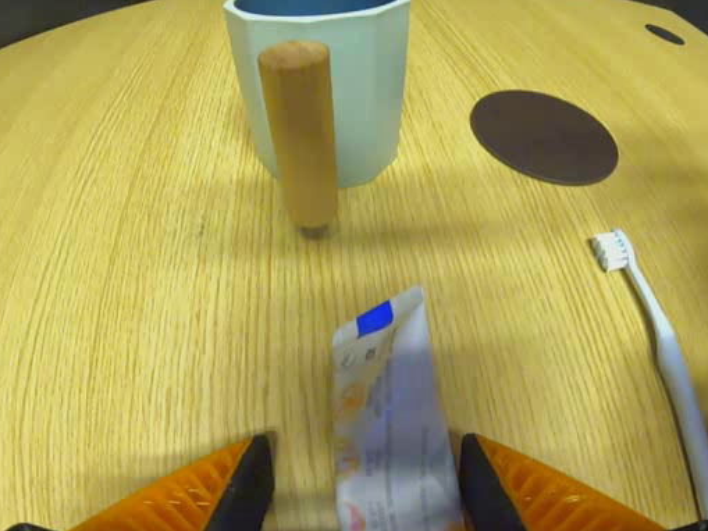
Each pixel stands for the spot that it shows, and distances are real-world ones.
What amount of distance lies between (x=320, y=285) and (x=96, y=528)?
14.9 cm

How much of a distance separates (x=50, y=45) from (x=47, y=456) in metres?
0.54

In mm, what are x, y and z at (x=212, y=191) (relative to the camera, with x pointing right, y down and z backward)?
(-82, -49, -246)

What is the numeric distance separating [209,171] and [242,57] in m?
0.09

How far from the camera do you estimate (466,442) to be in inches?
5.63

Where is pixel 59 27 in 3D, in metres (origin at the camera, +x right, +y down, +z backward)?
(-0.406, -0.373, -0.423)

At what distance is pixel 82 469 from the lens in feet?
0.51

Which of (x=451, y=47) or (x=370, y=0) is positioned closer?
(x=370, y=0)

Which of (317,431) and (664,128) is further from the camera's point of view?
(664,128)

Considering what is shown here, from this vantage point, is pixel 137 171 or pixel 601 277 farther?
pixel 137 171

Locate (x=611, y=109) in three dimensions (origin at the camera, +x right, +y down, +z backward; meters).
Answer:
(0.192, -0.136, -0.276)

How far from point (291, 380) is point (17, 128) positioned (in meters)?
0.38

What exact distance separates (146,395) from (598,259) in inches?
9.16

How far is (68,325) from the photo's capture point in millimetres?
200

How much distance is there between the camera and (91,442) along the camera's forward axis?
16.4 centimetres

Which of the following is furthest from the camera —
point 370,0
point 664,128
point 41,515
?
point 664,128

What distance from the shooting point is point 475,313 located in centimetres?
19.2

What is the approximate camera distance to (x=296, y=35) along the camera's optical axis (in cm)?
16.1

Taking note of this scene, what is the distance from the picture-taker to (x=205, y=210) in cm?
23.8

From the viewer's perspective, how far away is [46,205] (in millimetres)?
252

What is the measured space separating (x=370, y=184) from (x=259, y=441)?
0.16 metres

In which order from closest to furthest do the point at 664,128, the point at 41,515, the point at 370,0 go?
1. the point at 41,515
2. the point at 370,0
3. the point at 664,128

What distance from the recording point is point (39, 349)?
19.2 centimetres
